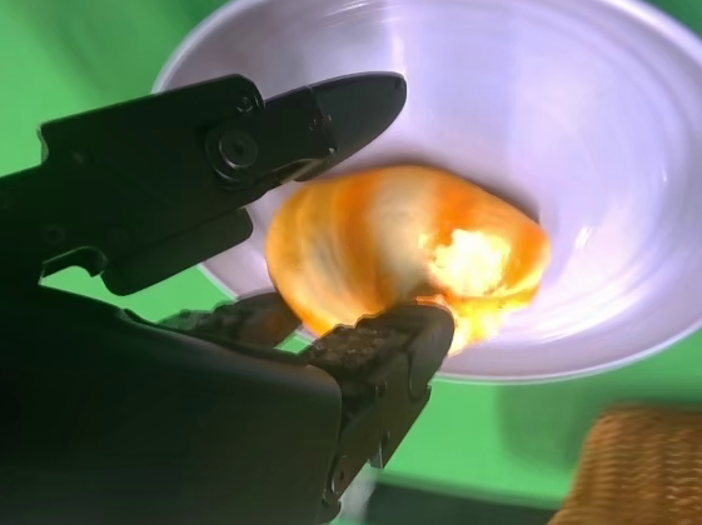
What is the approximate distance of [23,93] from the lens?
0.550ft

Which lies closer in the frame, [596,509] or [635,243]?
[635,243]

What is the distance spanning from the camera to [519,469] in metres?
0.403

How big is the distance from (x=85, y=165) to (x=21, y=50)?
0.123m

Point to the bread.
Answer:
(392, 250)

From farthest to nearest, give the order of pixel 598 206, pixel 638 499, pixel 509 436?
pixel 509 436, pixel 638 499, pixel 598 206

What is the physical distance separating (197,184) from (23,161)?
174 mm

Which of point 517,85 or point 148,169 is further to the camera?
point 517,85

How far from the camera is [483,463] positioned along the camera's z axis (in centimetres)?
41.5

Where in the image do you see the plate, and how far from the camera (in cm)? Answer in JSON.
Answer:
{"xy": [617, 156], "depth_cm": 14.3}

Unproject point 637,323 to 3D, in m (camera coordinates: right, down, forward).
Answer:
(0.110, 0.023, 0.185)

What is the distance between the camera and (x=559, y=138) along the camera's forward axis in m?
0.144

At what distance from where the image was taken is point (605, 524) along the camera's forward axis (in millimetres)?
220

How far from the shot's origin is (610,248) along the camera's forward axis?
6.78 inches

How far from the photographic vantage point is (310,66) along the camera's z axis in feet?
0.426

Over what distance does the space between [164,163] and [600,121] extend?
119mm

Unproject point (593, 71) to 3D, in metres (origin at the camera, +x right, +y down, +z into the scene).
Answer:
(0.063, -0.050, 0.127)

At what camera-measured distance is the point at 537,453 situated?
1.166ft

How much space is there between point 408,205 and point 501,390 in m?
0.184
